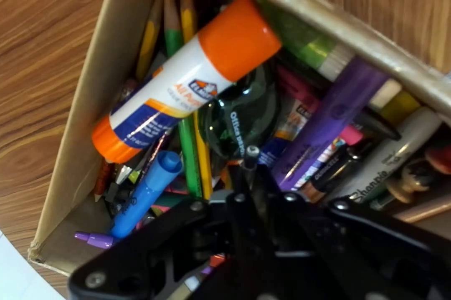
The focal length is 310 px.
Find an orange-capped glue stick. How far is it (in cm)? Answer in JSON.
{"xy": [186, 83], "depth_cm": 13.1}
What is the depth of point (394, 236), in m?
0.102
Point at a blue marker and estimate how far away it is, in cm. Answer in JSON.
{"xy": [146, 193], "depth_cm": 20.4}
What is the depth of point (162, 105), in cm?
13.7
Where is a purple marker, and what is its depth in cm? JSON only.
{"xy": [330, 121], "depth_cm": 15.4}
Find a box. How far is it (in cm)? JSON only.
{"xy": [80, 112], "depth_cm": 14.2}
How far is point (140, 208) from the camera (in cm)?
21.6
